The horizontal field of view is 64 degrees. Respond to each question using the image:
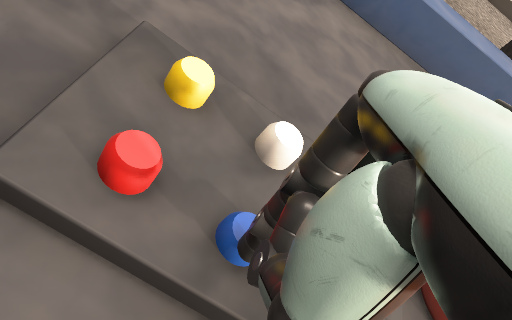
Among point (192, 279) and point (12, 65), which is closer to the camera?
point (192, 279)

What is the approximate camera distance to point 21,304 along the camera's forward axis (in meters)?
0.15

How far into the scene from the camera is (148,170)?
0.18 m

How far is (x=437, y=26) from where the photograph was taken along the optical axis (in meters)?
0.48

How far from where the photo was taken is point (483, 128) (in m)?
0.08

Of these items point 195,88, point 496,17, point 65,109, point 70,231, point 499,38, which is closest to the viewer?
point 70,231

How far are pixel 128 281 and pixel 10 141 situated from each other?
0.08 m

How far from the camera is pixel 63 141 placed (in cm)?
18.3

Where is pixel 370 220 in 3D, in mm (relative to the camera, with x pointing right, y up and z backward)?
(24, -13, -86)

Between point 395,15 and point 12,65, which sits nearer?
point 12,65

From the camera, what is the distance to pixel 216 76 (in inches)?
10.44

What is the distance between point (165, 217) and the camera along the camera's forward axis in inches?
7.46

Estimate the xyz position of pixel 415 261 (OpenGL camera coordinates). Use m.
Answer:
(0.033, -0.021, -0.085)

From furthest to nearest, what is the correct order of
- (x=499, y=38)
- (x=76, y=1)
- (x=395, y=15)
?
(x=499, y=38), (x=395, y=15), (x=76, y=1)

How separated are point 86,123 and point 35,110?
0.098 ft

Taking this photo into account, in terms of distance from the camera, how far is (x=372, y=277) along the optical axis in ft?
0.29

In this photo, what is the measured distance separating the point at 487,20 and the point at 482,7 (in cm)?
39.5

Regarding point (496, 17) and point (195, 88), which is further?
point (496, 17)

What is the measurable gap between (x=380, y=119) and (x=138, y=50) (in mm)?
174

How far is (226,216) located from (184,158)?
1.46 inches

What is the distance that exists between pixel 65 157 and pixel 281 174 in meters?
0.12

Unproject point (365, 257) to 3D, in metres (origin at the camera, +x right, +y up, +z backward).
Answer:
(0.023, -0.021, -0.087)

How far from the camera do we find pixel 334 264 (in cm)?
9.1
